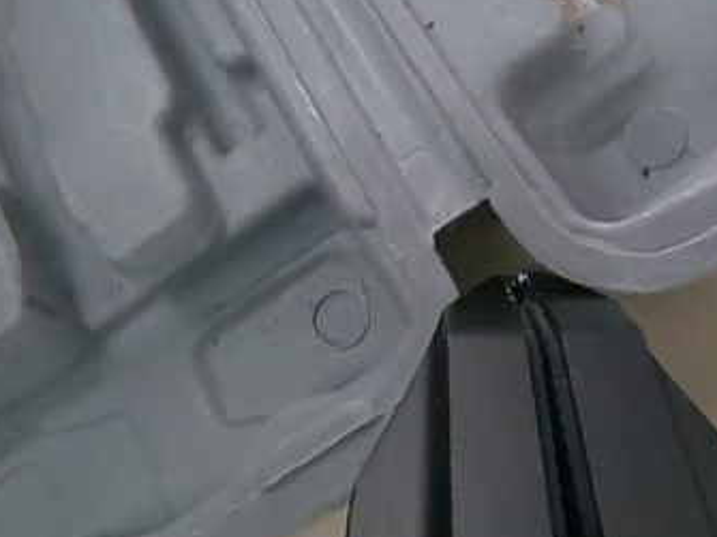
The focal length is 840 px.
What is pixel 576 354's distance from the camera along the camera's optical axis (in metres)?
0.08

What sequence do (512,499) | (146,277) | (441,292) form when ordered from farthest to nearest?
(146,277) → (441,292) → (512,499)

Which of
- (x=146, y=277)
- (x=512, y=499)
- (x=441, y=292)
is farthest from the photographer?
(x=146, y=277)

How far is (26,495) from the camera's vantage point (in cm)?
13.1

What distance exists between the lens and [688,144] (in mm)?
101

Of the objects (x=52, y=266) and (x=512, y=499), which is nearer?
(x=512, y=499)

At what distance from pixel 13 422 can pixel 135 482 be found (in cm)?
2.2

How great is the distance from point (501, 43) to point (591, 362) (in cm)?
4.1

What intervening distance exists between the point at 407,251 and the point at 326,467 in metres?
0.03

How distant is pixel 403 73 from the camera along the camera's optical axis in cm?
9.9

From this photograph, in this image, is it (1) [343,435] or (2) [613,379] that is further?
(1) [343,435]

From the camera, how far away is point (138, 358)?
128 millimetres

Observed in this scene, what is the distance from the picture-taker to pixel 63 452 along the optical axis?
130 mm

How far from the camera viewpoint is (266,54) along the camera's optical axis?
105 millimetres

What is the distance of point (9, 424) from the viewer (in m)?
0.13

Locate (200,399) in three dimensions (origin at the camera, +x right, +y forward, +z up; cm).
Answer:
(-2.2, 12.3, -1.9)

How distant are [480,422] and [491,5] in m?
0.05

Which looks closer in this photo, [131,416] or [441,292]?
[441,292]

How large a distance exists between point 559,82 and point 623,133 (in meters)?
0.01

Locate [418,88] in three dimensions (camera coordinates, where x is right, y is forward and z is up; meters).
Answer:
(0.007, 0.098, 0.021)

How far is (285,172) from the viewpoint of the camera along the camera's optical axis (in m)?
0.11

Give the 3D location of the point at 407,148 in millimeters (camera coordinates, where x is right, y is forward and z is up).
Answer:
(6, 97, 14)

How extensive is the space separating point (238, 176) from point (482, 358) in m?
0.05
